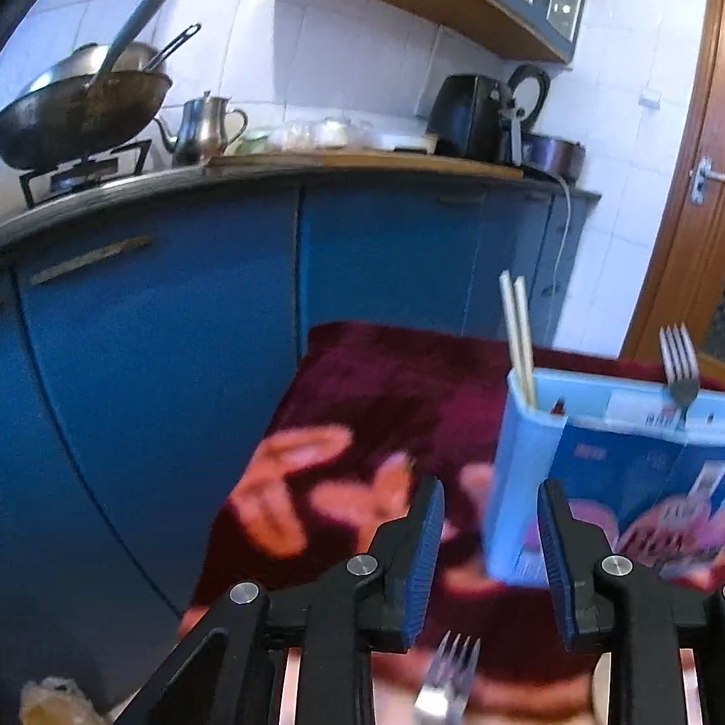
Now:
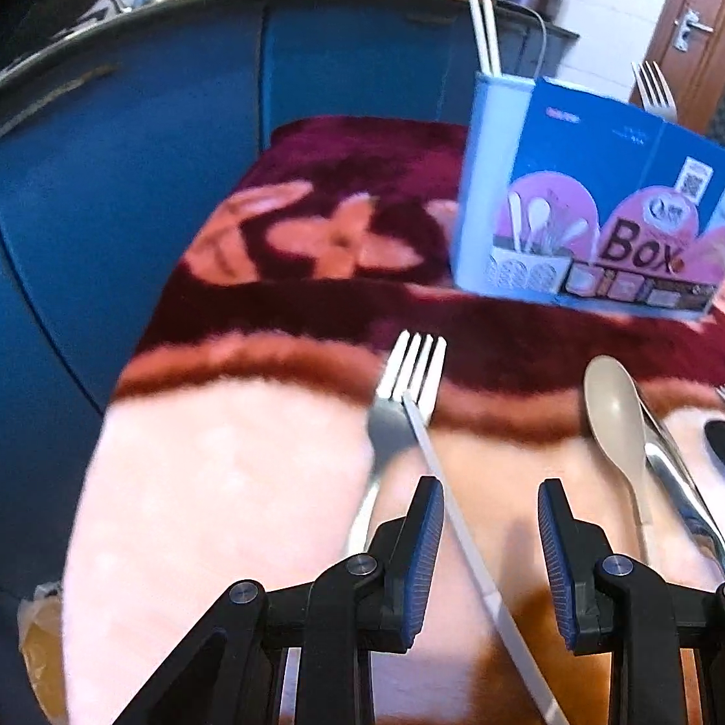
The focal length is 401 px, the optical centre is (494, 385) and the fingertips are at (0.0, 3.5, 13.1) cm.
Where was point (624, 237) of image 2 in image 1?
[640, 539]
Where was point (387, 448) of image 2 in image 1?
out of view
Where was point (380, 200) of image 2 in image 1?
[416, 464]
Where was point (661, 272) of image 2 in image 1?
[673, 553]
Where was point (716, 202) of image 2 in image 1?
out of view
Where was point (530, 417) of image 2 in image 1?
[546, 701]
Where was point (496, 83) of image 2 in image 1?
[529, 422]
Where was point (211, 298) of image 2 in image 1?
[264, 564]
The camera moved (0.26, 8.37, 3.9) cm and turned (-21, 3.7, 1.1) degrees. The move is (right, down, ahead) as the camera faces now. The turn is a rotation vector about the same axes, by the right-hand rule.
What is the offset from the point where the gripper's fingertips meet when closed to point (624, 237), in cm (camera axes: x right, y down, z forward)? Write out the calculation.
Match in image 1: (640, 539)
Lens distortion: too large to triangulate
Estimated depth ~ 19.4 cm
Right of the camera ~ 6.9 cm
Down from the camera ~ -7.8 cm
From the fingertips = (right, down, depth) - fingertips = (6.9, -7.8, 19.4) - (0.0, 3.5, 13.1) = (6.9, -11.3, 6.3) cm
Between the fingers? no
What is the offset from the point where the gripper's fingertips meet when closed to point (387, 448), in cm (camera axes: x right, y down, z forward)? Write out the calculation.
Match in image 1: out of view, so can't triangulate
Estimated depth ~ 14.8 cm
Right of the camera ~ -4.1 cm
Down from the camera ~ 2.4 cm
From the fingertips = (right, down, depth) - fingertips = (-4.1, 2.4, 14.8) - (0.0, 3.5, 13.1) = (-4.1, -1.1, 1.7) cm
Between the fingers? no
